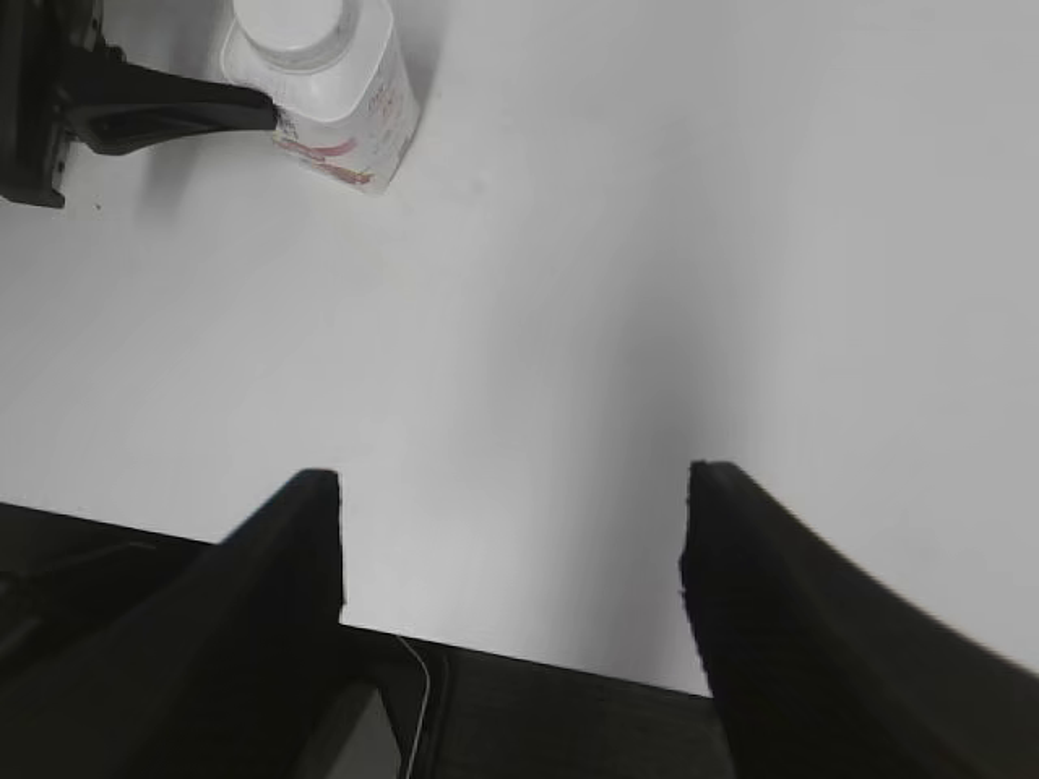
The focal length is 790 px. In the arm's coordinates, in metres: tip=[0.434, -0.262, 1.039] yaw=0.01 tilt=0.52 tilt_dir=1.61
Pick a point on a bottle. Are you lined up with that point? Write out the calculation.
Bottle: pixel (343, 98)
Spot straight below the gripper: (512, 464)
Error right in the image ≈ -0.063 m
Error up in the image ≈ 0.142 m
Image right, in the arm's axes = (cos(yaw), sin(yaw)) = (cos(0.01), sin(0.01)) = (1.000, 0.010)
Image up, in the arm's axes = (-sin(yaw), cos(yaw)) = (-0.010, 1.000)
Move = error right · image right + error up · image up = -0.063 · (1.000, 0.010) + 0.142 · (-0.010, 1.000) = (-0.064, 0.141) m
Target = tip + move = (0.434, -0.262) + (-0.064, 0.141) = (0.370, -0.121) m
Length of the move = √((-0.064)² + 0.141²) = 0.155 m
Lined up (within 0.02 m)? 0.155 ≥ 0.02, so no
